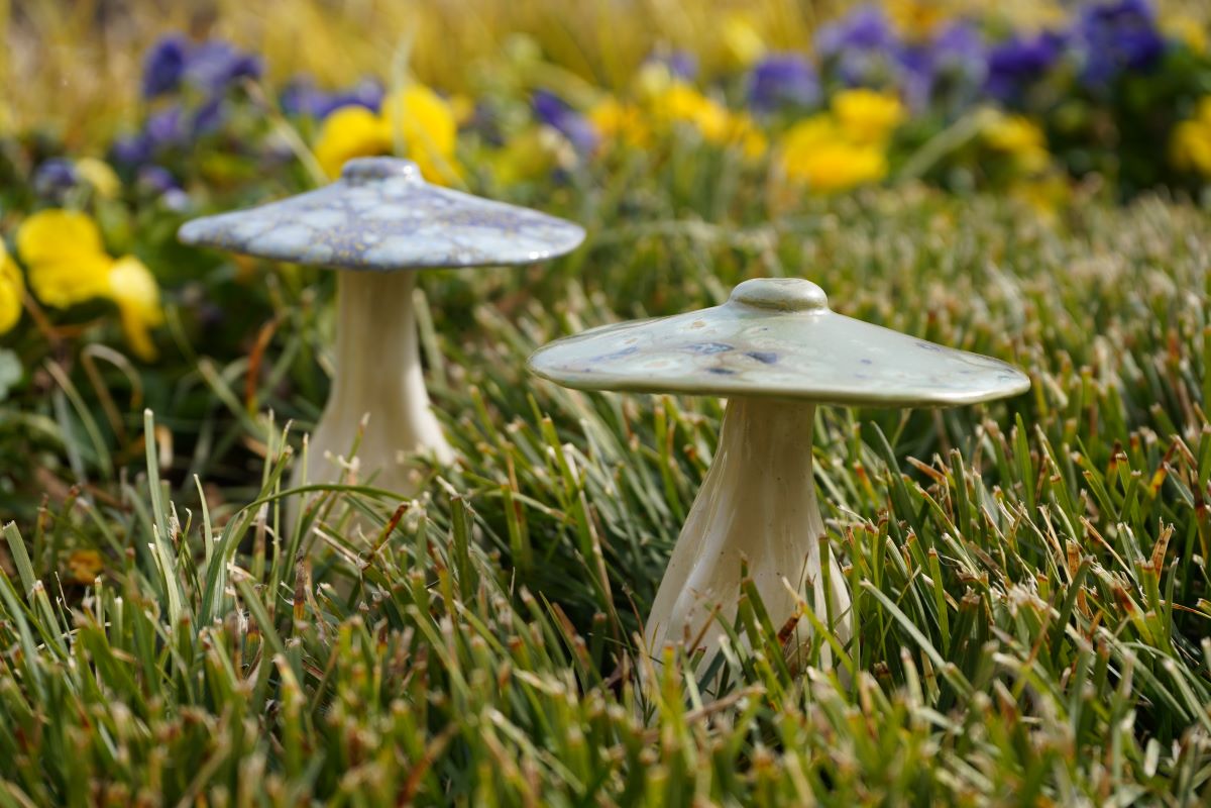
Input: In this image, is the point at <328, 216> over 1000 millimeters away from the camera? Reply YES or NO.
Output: NO
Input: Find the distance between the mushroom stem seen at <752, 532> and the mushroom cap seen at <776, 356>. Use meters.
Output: 0.062 meters
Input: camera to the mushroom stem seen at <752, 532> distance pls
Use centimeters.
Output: 48.4 centimeters
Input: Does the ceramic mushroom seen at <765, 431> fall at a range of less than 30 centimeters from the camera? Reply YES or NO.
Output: NO
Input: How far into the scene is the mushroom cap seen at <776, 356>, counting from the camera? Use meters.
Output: 0.442 meters
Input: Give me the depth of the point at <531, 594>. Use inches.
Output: 21.5 inches
